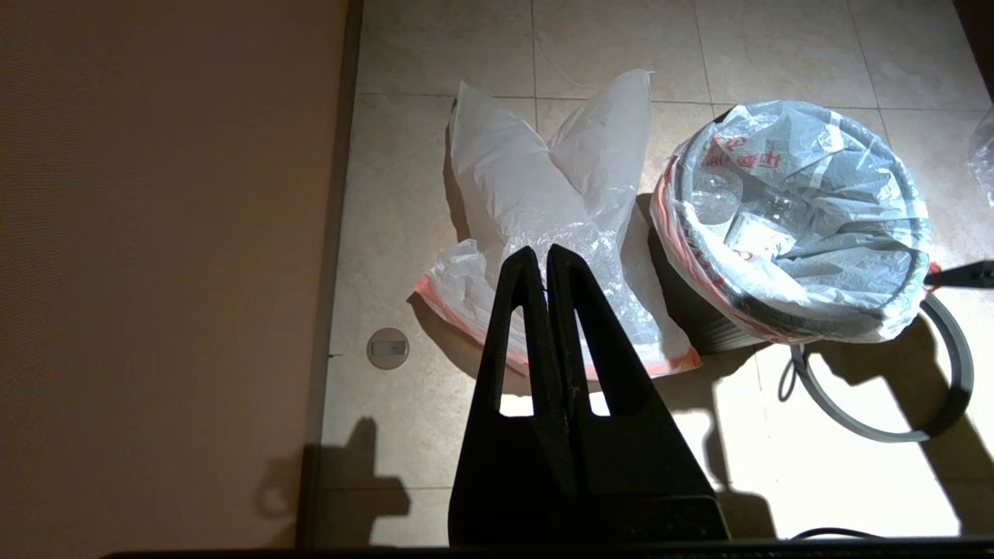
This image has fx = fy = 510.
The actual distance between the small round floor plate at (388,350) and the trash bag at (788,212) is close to 580 mm.
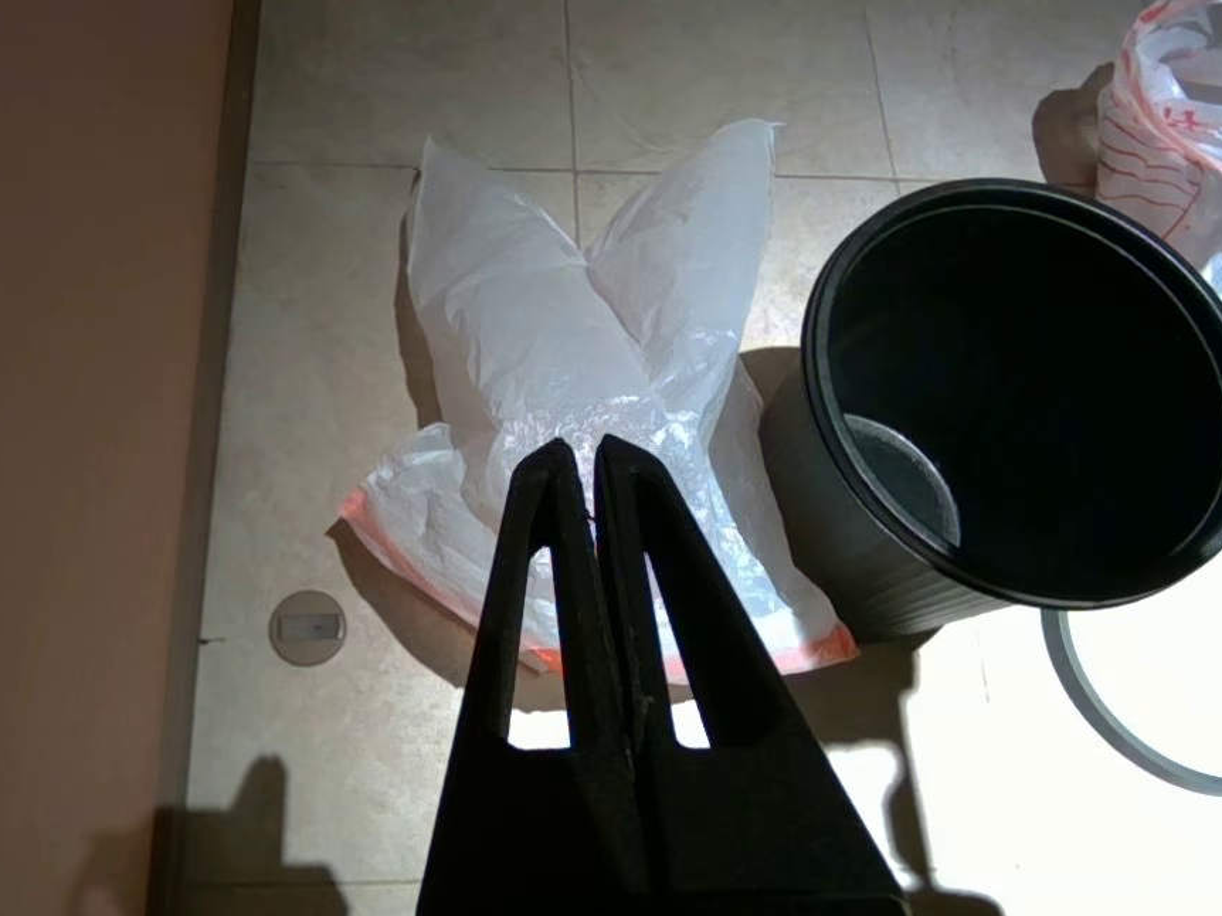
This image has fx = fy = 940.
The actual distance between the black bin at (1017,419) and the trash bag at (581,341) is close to 343 mm.
